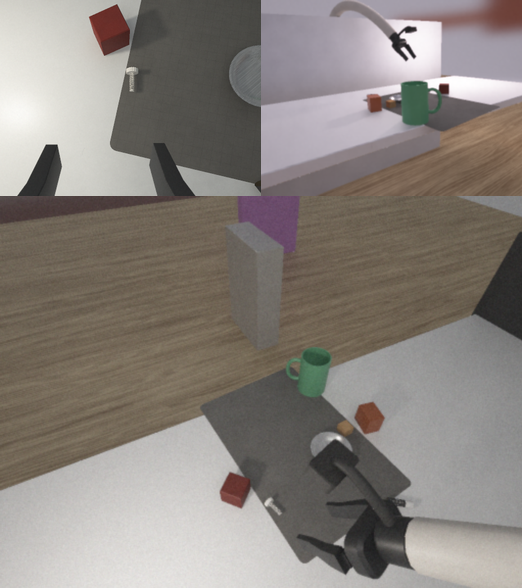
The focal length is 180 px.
Q1. What's the camera depth reading for pixel <181, 182>?
A1. roughly 9 cm

Q2. Please determine how far apart the bolt located at <132, 74> and the cube located at <110, 29> are.
A2. roughly 7 cm

Q3. Find the distance between the cube located at <110, 29> and the camera.
A3. roughly 26 cm

